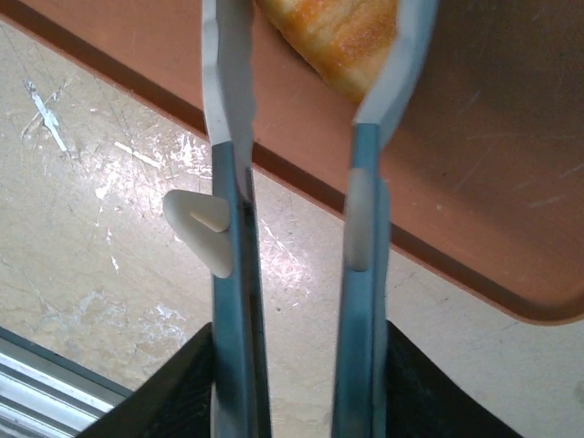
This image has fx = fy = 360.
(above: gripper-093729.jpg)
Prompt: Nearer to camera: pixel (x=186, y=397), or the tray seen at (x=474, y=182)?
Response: Pixel (x=186, y=397)

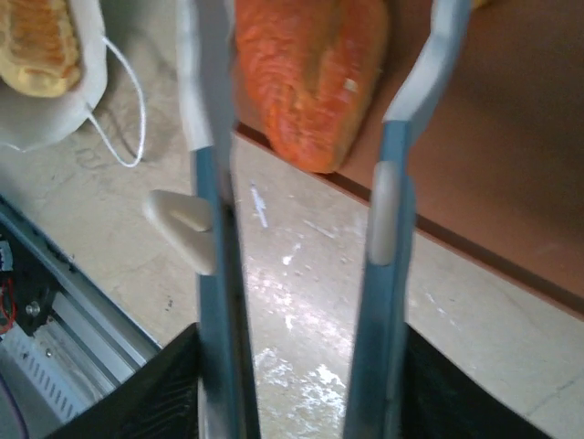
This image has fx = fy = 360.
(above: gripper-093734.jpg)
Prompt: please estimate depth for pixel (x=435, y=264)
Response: ~210 mm

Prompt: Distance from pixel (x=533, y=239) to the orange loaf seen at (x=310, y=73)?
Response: ~149 mm

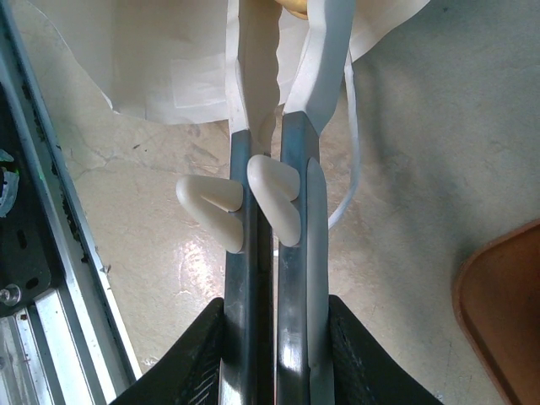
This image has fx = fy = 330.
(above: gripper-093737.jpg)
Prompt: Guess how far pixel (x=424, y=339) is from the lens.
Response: ~187 mm

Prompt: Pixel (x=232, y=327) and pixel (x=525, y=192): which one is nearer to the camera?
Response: Pixel (x=232, y=327)

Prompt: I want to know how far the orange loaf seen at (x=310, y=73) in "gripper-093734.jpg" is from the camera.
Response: ~200 mm

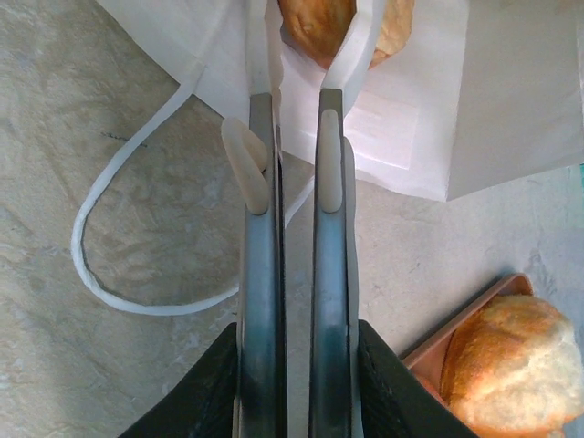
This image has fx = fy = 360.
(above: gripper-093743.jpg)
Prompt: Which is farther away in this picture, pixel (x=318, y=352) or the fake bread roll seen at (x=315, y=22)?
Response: The fake bread roll seen at (x=315, y=22)

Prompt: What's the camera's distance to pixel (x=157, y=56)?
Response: ~140 mm

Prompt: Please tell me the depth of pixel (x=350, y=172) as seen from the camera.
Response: ~93 mm

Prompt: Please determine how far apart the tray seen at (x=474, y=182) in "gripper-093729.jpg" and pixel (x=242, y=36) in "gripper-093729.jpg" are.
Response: ~130 mm

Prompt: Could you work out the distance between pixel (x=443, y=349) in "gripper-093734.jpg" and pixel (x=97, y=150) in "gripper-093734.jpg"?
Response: ~345 mm

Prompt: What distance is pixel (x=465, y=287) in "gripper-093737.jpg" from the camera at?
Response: ~184 mm

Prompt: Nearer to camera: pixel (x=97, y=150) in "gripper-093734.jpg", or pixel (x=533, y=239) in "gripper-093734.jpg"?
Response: Pixel (x=533, y=239) in "gripper-093734.jpg"

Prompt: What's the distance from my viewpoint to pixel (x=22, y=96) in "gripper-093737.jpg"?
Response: ~283 mm

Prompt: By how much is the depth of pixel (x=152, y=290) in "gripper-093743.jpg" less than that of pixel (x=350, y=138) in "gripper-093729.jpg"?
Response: 38 mm

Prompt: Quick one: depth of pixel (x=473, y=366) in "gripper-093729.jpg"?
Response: ~218 mm

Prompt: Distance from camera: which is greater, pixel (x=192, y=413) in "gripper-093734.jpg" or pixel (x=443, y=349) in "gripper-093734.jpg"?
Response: Pixel (x=443, y=349) in "gripper-093734.jpg"

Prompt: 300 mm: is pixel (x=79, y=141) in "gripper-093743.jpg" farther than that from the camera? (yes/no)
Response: No

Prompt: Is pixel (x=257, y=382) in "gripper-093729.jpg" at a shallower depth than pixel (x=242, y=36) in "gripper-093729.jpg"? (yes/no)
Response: Yes

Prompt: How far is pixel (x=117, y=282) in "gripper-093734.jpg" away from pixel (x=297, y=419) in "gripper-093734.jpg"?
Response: ~203 mm

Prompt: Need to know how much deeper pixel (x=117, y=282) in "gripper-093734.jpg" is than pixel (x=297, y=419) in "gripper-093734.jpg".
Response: ~85 mm

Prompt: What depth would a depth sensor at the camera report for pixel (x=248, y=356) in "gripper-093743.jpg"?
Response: ~71 mm

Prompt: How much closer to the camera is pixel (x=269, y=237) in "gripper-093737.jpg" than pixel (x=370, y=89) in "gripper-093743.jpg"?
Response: 101 mm

